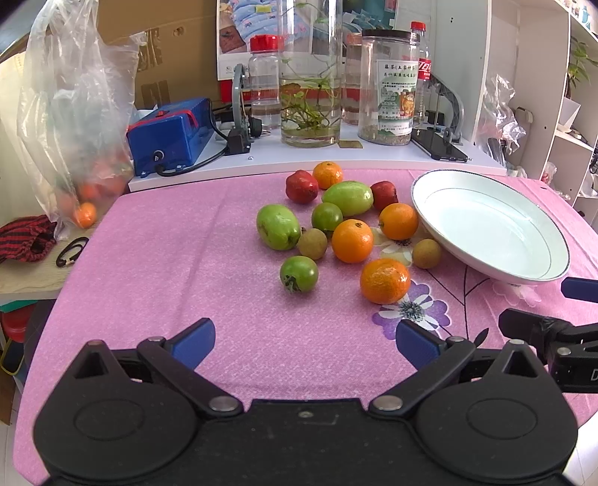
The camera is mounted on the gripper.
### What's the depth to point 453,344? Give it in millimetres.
roughly 88 mm

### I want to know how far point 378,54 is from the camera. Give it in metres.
roughly 0.327 m

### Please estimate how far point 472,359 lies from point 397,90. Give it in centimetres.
roughly 40.7 cm

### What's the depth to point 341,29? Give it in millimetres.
roughly 307 mm

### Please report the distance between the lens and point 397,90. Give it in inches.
roughly 13.9 in

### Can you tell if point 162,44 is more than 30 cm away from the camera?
yes

